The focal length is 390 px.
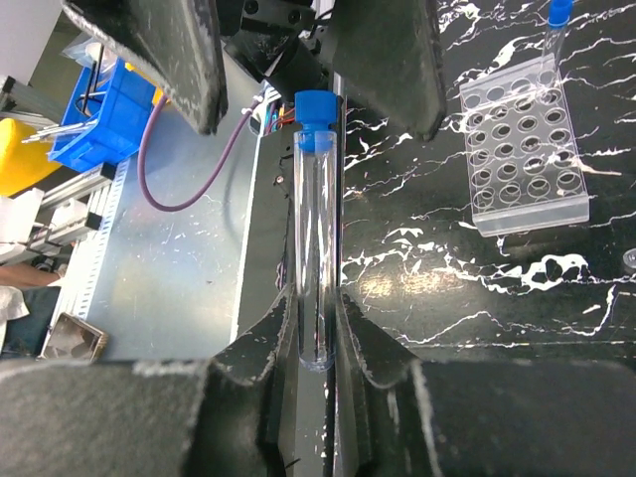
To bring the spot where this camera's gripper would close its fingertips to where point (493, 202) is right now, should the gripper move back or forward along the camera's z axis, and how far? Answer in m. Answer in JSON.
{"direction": "forward", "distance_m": 0.143}

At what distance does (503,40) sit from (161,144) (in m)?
0.555

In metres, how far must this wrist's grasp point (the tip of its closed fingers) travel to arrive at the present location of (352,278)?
0.228

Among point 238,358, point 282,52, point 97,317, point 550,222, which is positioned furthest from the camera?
point 97,317

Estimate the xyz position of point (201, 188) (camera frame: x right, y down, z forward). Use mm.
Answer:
(-176, -80, 567)

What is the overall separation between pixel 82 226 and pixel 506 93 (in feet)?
2.301

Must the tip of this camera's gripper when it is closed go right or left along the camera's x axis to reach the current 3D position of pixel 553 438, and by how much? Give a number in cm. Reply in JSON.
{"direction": "right", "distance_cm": 2.0}

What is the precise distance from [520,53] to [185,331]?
46.7cm

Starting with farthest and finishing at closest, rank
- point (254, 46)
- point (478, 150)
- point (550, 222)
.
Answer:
point (254, 46) → point (478, 150) → point (550, 222)

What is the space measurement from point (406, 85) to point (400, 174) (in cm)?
26.5

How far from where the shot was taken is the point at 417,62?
4.76 inches

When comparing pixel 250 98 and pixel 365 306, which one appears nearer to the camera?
pixel 365 306

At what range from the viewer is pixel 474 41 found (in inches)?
15.46

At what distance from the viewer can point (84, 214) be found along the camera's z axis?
710 mm

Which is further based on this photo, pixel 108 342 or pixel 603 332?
pixel 108 342

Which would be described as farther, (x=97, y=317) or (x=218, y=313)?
(x=97, y=317)

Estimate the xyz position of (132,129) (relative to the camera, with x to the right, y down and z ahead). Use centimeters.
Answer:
(-34.4, -20.6, 70.2)

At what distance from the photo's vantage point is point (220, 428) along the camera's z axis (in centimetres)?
4.4

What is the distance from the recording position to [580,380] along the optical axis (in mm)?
33

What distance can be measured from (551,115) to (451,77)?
5.09 inches

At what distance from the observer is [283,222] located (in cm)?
44.6

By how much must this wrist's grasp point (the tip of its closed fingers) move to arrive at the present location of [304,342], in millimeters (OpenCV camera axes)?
(-4, 12, -26)

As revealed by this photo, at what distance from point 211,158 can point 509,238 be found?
0.433 meters

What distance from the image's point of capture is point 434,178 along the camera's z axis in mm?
363

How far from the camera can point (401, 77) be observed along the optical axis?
0.127 meters

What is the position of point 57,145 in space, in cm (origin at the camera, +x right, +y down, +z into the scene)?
(-51.6, -18.9, 74.9)

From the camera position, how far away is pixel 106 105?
670mm
